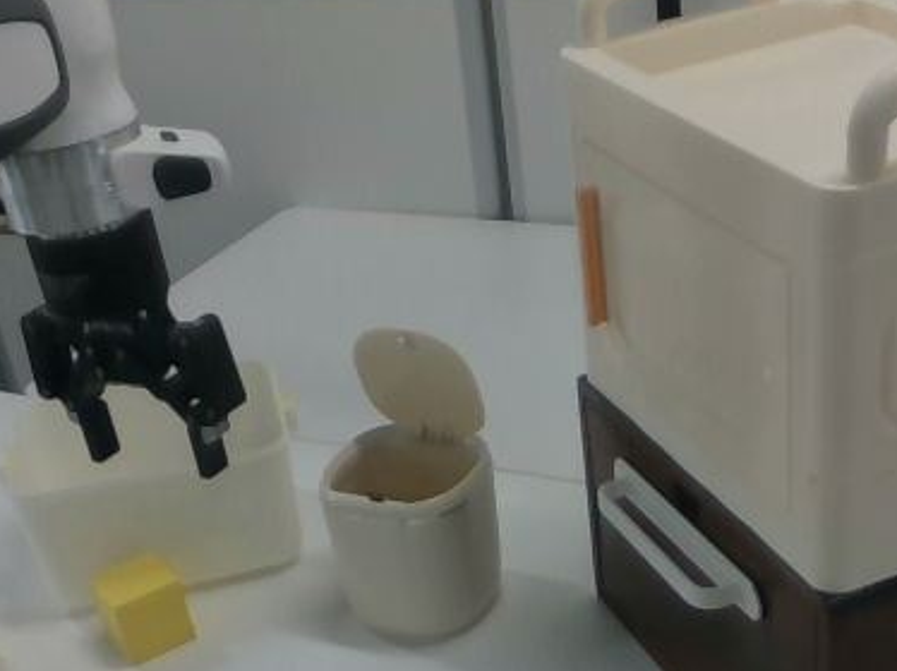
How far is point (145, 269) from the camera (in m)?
0.848
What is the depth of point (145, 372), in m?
0.872
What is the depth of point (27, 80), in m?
0.729
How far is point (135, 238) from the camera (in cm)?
83.8
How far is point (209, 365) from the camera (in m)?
0.858
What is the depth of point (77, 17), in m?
0.770
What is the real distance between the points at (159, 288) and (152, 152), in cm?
8.3
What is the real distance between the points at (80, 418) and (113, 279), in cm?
12.9
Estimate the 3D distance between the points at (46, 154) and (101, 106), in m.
0.040
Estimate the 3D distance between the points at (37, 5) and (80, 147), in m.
0.079
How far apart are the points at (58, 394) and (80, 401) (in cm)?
2.3
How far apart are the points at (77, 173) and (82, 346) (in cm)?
12.1
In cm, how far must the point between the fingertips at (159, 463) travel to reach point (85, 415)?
5.6
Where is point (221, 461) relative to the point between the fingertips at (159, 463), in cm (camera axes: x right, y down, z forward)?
4.6, 0.0, -3.5
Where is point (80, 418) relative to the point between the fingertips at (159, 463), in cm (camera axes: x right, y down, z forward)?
-5.0, -2.9, -0.2
